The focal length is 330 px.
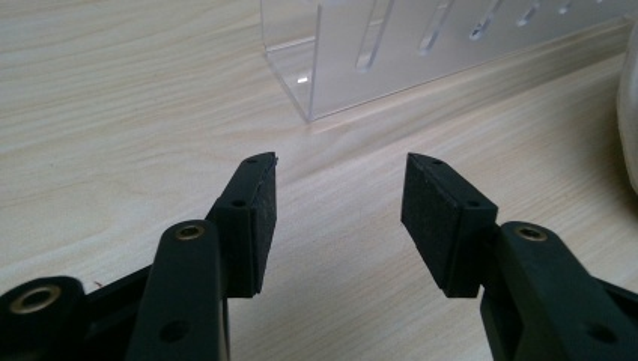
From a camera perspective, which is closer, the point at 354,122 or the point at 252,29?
the point at 354,122

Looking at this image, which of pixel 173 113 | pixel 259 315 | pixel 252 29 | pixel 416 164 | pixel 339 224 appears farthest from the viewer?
pixel 252 29

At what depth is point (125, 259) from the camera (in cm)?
13.3

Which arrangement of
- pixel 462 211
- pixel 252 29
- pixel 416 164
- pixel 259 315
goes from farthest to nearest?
pixel 252 29
pixel 259 315
pixel 416 164
pixel 462 211

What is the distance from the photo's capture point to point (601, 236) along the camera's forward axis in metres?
0.161

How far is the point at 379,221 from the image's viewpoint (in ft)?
0.504

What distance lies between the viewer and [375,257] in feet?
0.472

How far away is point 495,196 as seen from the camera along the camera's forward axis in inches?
6.59

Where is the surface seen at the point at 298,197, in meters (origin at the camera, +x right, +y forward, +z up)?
(-0.009, 0.156, -0.009)

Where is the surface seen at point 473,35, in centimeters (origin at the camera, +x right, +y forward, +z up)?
(8.9, 18.5, 8.3)

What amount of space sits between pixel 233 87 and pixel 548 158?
185 mm

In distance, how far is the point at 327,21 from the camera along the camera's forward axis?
0.130 m

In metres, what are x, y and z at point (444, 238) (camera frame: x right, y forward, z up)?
(0.032, 0.083, -0.015)

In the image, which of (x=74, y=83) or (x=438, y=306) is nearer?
(x=438, y=306)

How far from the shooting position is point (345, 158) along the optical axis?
17.1cm

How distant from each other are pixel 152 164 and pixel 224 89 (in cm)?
6.0

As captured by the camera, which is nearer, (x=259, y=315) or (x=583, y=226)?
(x=259, y=315)

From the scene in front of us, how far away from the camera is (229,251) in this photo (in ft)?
0.256

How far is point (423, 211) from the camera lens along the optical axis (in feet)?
0.312

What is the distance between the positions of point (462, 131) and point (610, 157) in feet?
0.291

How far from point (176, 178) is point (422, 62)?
0.145 metres

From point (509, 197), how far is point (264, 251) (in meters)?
0.140

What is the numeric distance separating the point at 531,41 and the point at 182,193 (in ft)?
0.806
